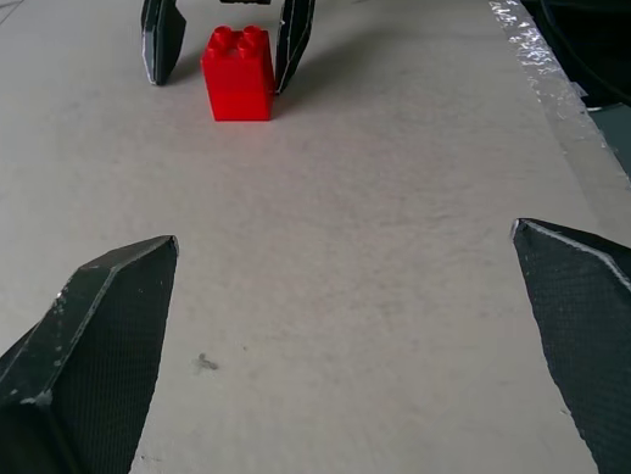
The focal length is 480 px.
Measured in 3D, the distance from the red cube seen at x=238, y=73 to the point at x=384, y=5 is 153 mm.
The distance between the lens and the point at x=464, y=99 is 255 mm.
The distance from the camera to the red cube seen at x=238, y=73 exceeds that to the point at x=345, y=334 by 65 mm.
